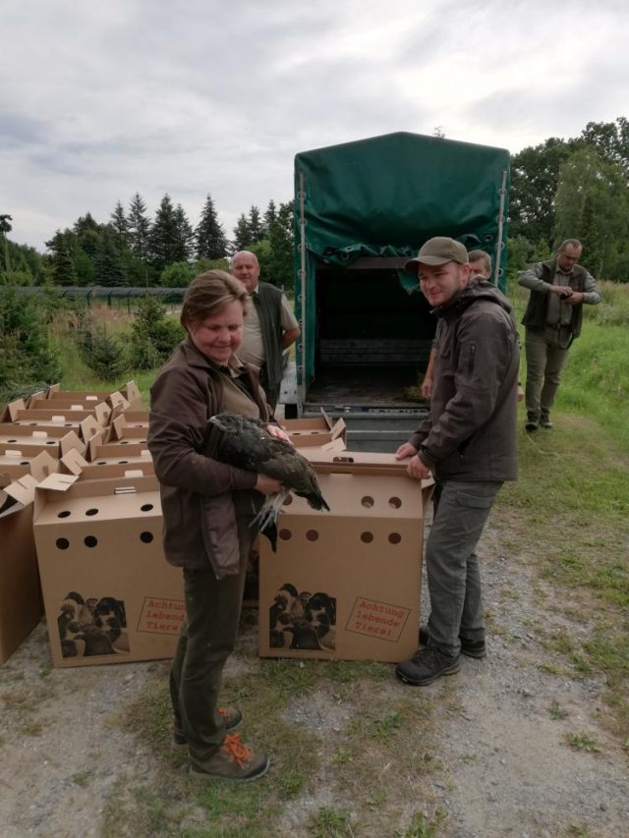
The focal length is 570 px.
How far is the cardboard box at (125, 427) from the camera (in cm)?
372.5
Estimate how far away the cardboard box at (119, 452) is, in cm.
335.2
